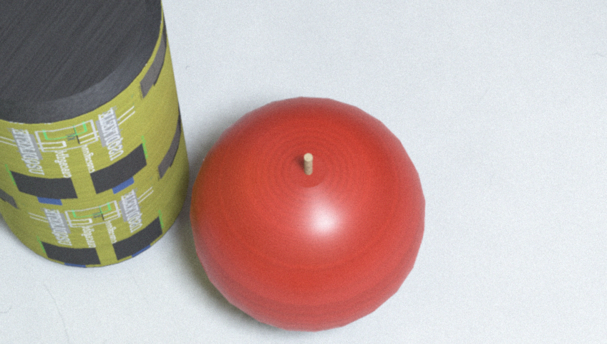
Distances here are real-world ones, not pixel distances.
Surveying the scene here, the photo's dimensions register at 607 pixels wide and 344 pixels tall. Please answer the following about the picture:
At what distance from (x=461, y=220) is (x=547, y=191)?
1.25 inches

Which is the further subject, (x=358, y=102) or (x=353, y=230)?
(x=358, y=102)

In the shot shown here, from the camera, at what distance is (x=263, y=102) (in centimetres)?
54.5

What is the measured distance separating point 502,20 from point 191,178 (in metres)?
0.127

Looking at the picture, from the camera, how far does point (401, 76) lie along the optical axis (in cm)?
54.9

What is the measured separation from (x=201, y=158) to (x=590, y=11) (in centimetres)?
15.1

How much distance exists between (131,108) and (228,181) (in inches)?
1.95

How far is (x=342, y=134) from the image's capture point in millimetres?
468

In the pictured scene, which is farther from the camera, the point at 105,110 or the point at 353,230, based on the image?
the point at 353,230

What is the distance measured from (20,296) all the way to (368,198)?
0.131m

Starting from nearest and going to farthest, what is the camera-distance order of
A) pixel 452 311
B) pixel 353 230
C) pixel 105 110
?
pixel 105 110, pixel 353 230, pixel 452 311

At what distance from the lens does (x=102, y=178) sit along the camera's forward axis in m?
0.453

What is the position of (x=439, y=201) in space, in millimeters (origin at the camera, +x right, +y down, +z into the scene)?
(46, 10, 530)

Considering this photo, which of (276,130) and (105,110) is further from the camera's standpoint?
(276,130)

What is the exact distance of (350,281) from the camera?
463 millimetres

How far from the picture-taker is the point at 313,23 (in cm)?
55.8

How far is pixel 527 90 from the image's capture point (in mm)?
547

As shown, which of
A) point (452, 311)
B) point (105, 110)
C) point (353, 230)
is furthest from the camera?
point (452, 311)

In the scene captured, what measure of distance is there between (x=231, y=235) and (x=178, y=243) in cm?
6.5

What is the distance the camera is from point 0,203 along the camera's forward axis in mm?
494

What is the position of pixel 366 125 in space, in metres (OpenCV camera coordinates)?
(0.019, -0.014, 0.476)

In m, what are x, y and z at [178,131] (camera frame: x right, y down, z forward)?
(-0.039, -0.013, 0.486)

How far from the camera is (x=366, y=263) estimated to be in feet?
1.516
